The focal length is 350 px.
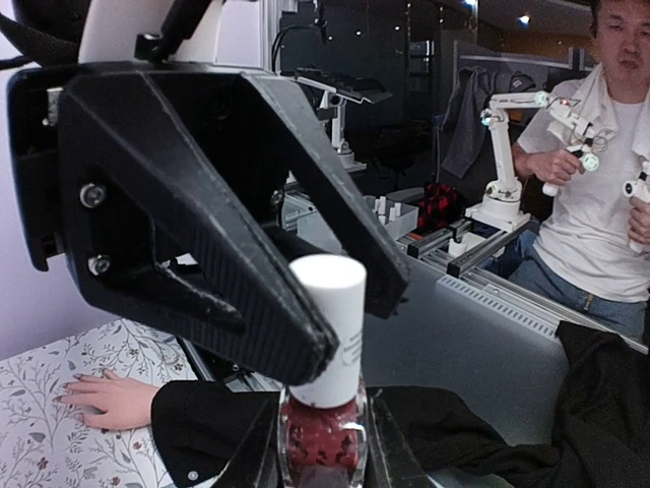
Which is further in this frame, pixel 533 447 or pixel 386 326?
pixel 386 326

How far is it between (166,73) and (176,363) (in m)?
0.48

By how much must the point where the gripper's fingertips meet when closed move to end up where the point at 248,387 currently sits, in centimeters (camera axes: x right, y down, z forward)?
(-9.8, 14.7, 33.5)

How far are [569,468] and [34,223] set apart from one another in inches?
16.65

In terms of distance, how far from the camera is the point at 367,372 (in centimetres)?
45.6

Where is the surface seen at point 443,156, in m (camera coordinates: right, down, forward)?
(0.570, -0.390, 1.523)

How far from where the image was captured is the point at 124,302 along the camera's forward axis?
79 millimetres

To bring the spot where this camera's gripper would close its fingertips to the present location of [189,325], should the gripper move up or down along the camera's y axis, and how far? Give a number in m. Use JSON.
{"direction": "up", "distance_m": 0.033}

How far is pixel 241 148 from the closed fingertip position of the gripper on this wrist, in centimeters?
8.8

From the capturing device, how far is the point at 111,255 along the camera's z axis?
0.08m

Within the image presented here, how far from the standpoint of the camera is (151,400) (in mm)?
367

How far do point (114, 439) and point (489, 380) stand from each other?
50.7 cm

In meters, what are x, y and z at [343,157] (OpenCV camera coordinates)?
(0.087, -0.321, 1.324)

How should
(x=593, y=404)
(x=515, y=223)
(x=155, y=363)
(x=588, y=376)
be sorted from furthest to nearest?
(x=515, y=223) → (x=155, y=363) → (x=588, y=376) → (x=593, y=404)

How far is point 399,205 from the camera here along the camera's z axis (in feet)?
2.78

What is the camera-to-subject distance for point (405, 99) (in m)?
3.90

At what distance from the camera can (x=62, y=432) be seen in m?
0.32

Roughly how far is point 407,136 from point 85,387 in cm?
391.0

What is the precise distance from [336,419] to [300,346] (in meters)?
0.03

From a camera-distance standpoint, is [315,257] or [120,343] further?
[120,343]

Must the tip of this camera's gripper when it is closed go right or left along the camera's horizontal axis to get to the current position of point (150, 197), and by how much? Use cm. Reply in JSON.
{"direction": "left", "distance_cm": 3.3}

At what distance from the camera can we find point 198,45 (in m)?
0.10

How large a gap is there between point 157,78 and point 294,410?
0.09 metres

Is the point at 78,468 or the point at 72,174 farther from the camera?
the point at 78,468

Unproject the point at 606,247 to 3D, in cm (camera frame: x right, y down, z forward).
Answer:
(68.6, 1.9, 63.8)

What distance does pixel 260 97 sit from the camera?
0.327ft

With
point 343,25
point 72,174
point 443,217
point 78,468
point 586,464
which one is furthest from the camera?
point 343,25
